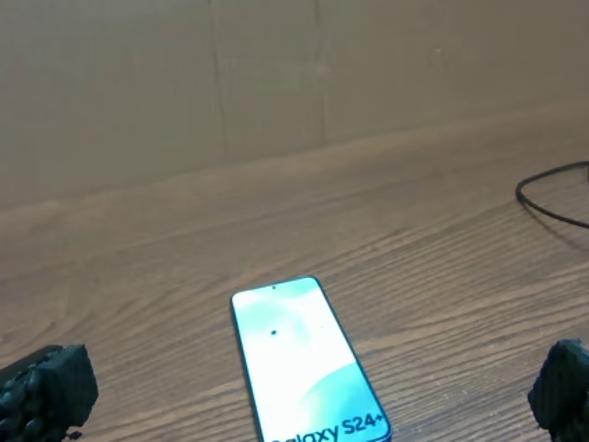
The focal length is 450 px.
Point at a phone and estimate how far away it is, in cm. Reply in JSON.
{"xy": [320, 417], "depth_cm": 26.9}
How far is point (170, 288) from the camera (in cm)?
40.0
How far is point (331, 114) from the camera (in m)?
0.665
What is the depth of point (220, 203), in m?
0.532
